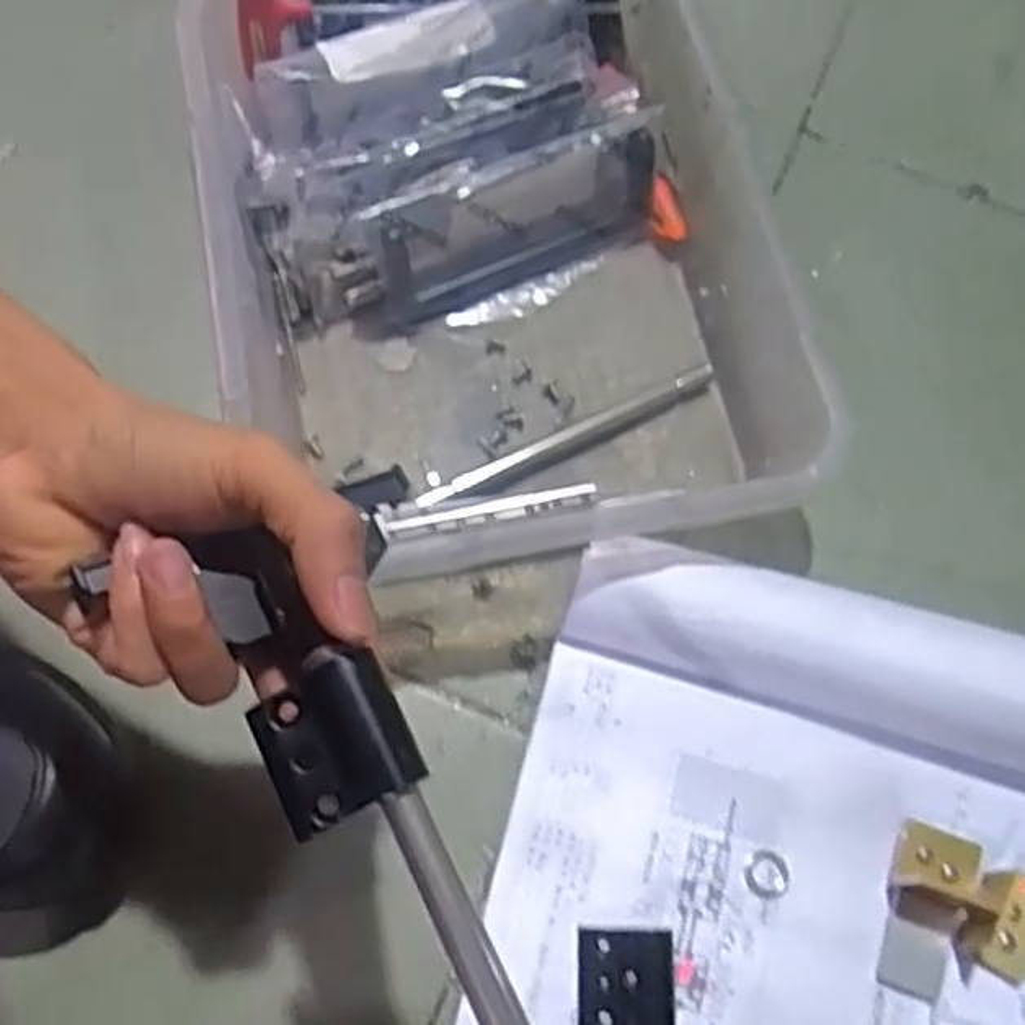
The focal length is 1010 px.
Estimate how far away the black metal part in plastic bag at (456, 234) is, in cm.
52.7
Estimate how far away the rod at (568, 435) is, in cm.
51.2
